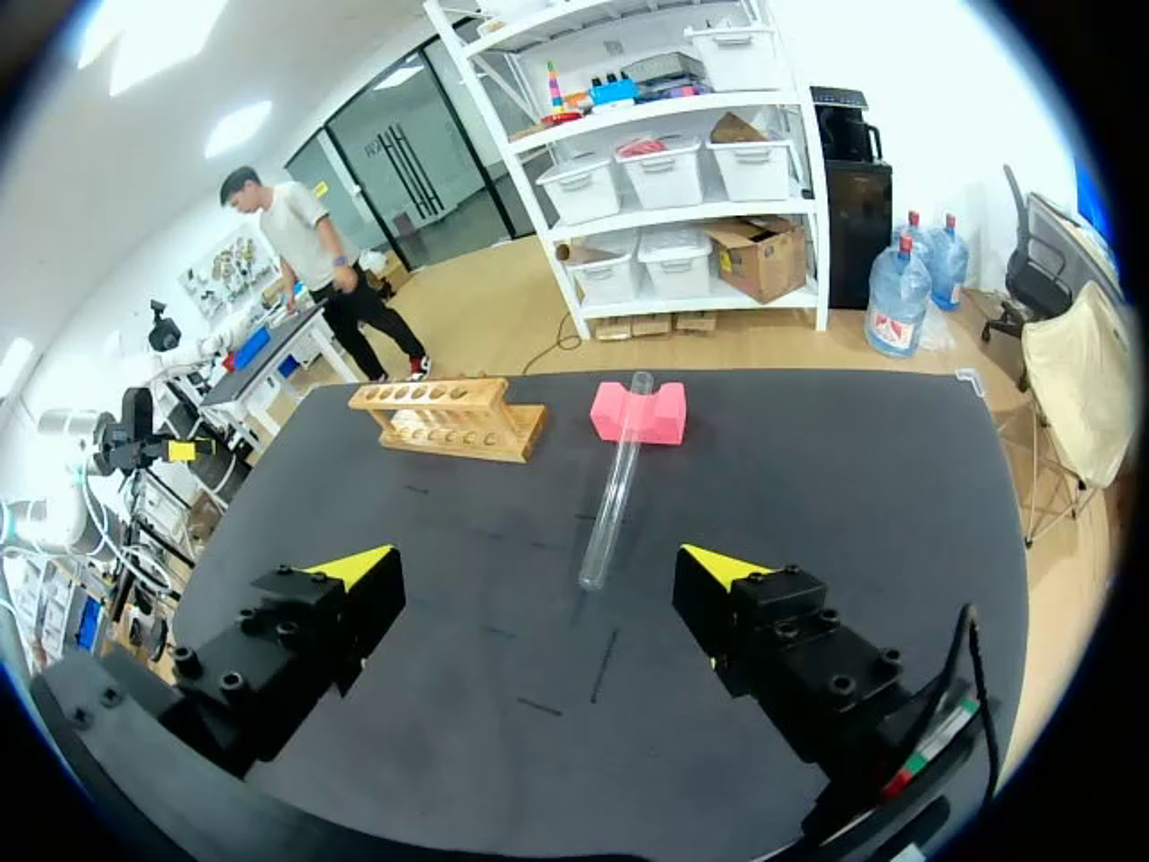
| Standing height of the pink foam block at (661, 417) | 4.1 cm. |
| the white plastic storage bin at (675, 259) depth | 135.7 cm. |
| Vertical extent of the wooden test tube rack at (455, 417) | 8.6 cm. |
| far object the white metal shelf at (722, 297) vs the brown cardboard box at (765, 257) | The white metal shelf. |
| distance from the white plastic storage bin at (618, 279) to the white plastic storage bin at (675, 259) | 28.3 cm. |
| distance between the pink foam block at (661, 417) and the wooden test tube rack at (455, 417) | 23.1 cm. |
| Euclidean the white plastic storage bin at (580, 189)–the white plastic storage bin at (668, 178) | 33.9 cm. |
